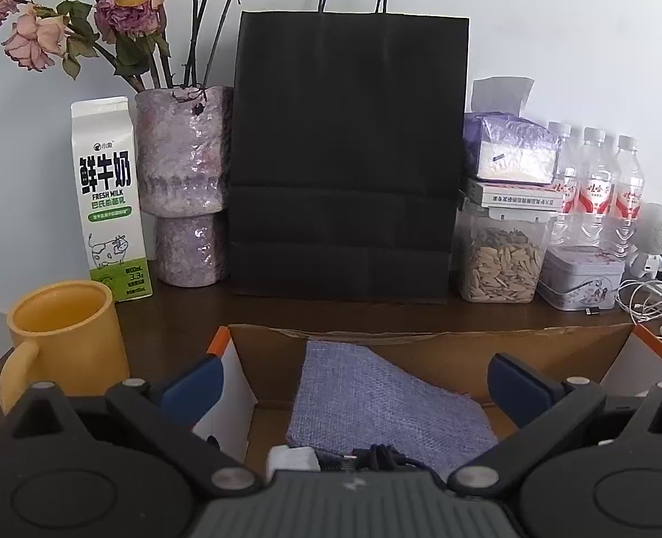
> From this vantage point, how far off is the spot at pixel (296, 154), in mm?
437mm
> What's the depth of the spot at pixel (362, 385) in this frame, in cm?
24.1cm
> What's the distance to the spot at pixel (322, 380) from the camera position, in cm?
23.4cm
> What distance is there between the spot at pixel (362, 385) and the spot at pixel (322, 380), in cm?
2.5cm
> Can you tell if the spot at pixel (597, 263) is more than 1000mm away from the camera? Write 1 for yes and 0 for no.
0
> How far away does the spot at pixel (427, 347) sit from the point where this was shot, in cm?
27.9cm
